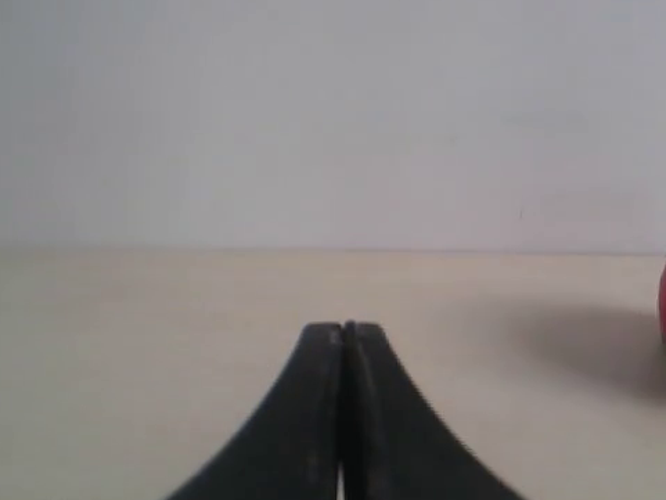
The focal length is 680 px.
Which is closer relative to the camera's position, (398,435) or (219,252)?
(398,435)

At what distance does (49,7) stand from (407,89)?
33.1 centimetres

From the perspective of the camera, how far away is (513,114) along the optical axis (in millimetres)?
656

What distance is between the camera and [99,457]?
437 mm

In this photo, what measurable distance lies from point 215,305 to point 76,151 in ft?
0.68

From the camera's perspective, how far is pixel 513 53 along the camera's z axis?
628mm

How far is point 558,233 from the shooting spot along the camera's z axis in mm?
719

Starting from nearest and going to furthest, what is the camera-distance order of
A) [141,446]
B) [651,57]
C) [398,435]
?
[398,435], [141,446], [651,57]

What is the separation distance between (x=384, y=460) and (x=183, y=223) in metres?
0.64

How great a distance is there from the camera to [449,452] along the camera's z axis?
0.08m

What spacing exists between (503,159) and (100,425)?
438 millimetres

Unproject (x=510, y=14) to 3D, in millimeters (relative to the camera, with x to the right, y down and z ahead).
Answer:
(163, -216, 611)

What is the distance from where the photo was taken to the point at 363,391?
9.3cm

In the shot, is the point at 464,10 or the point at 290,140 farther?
the point at 290,140

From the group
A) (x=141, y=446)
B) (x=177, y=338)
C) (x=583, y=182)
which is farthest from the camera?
(x=583, y=182)

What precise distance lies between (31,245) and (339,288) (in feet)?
1.05

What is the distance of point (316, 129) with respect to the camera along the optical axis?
655mm

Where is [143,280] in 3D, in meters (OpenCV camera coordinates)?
(-0.179, 0.028, 0.653)

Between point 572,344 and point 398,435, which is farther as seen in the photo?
point 572,344

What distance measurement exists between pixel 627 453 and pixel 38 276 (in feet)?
1.71

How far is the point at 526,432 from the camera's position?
0.47 m

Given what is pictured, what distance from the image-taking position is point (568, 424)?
47.3 centimetres

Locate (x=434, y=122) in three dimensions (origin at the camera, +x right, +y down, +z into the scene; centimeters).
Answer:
(9.9, -12.4, 65.6)
